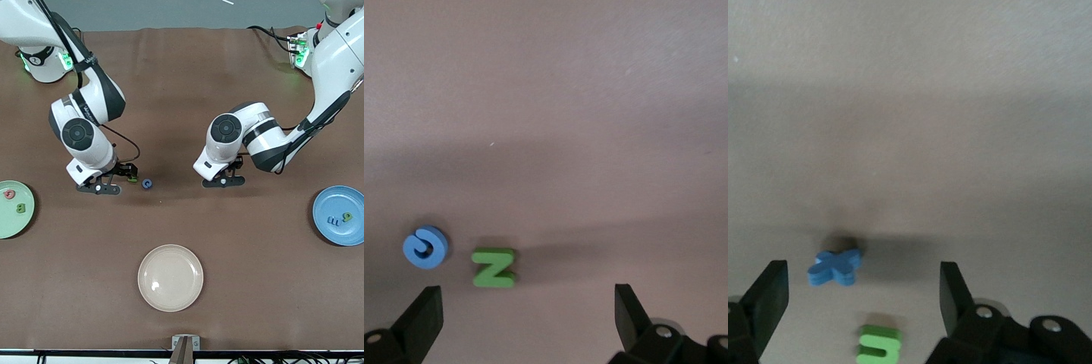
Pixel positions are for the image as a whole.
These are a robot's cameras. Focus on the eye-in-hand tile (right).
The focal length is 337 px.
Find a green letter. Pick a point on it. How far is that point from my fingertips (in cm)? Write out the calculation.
Where the fingertips would meet: pixel (863, 286), depth ~ 16.4 cm
Green letter: pixel (878, 342), depth ~ 19.1 cm
Ahead = object depth - fingertip depth = 19.1 - 16.4 = 2.7 cm
Right of the fingertips ~ 0.7 cm
Down from the fingertips ~ 4.2 cm
Distance = sqrt(ahead**2 + right**2 + down**2) = sqrt(2.7**2 + 0.7**2 + 4.2**2) = 5.0 cm
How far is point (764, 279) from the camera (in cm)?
13.4
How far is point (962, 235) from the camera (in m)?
0.180
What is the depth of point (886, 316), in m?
0.196
